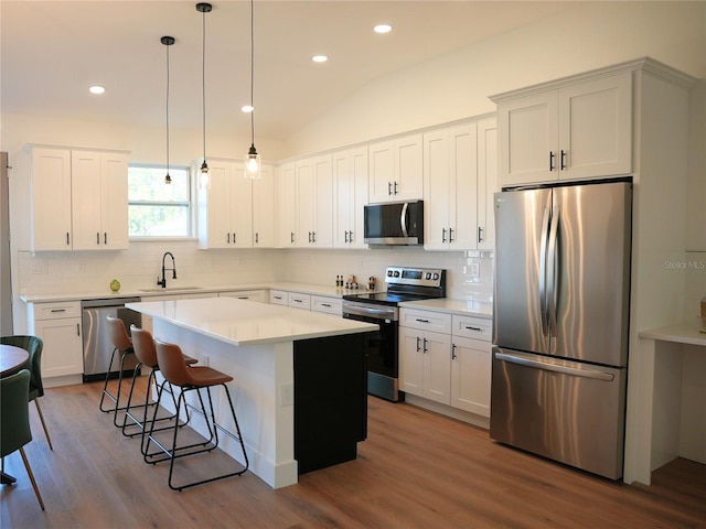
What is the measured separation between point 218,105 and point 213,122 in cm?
52

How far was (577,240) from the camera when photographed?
136 inches

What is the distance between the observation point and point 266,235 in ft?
23.9

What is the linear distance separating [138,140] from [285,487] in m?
4.80

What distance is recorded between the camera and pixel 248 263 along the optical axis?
24.8 ft

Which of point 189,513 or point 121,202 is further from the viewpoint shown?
point 121,202

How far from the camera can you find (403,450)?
154 inches

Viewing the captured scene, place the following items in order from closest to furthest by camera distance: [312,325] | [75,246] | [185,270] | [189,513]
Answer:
[189,513]
[312,325]
[75,246]
[185,270]

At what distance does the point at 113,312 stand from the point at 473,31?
4.42 meters

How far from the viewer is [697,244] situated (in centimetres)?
369

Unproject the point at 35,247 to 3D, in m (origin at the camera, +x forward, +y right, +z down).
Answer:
(5.73, -3.22, -0.17)

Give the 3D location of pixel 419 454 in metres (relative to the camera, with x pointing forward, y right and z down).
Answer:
(3.84, 0.46, 1.30)

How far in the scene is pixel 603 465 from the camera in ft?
11.2

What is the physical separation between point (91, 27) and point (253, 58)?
1415mm

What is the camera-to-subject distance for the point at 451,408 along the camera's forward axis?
182 inches

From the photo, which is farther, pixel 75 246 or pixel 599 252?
pixel 75 246

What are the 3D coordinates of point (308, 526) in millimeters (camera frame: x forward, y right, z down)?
(2873, -228, 1336)

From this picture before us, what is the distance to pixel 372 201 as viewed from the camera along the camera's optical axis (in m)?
5.75

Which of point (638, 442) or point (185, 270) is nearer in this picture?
point (638, 442)

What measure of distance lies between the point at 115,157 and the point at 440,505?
4983mm

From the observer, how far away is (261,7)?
4.30m

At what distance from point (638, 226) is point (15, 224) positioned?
5.85 metres

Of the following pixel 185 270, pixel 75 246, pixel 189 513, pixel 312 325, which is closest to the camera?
pixel 189 513
